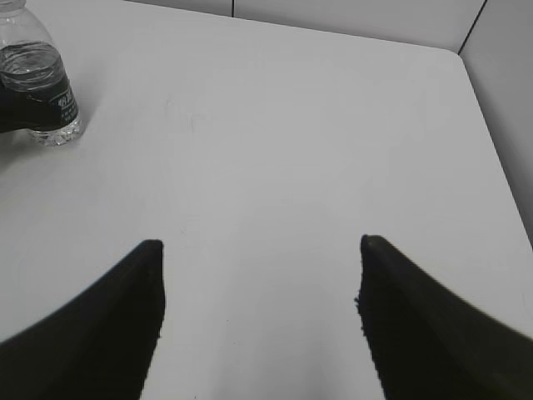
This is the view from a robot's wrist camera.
Check the distance from my fingertips to the bottle.
A. 9.4 cm
B. 38.0 cm
C. 18.9 cm
B
